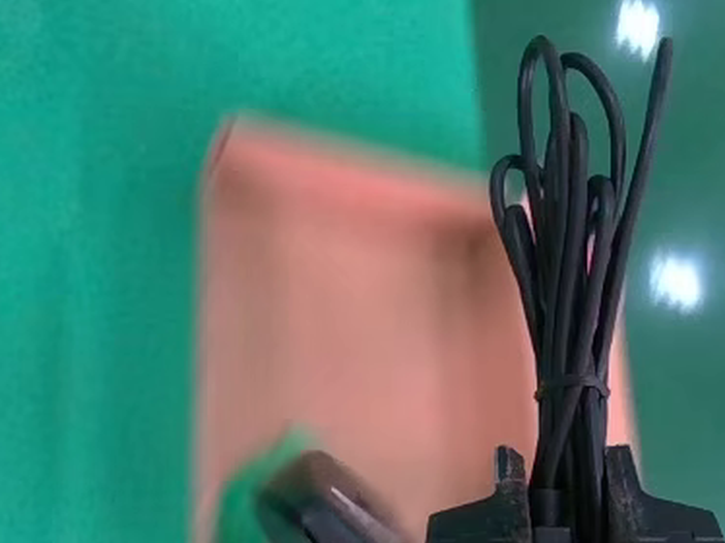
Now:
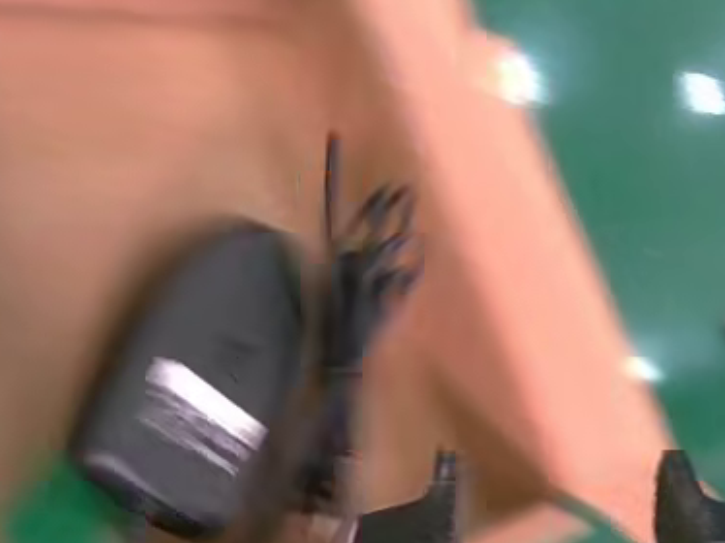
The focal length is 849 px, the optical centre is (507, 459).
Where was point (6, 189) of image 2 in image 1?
[331, 314]
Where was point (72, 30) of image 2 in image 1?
[395, 231]
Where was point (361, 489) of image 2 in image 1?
out of view
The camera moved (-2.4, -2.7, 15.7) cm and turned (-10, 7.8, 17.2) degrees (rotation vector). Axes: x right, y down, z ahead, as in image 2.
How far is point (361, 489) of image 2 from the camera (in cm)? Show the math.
Same point in image 1: out of view, so can't triangulate
Depth ≈ 32.1 cm
